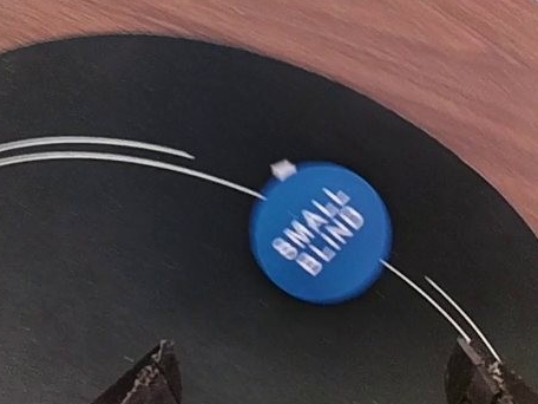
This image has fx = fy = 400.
(1) How far are the pincers' tips from the blue small-blind disc? Tell me briefly.
Solution: From the fingertips, the distance to the blue small-blind disc comes to 0.055 m.
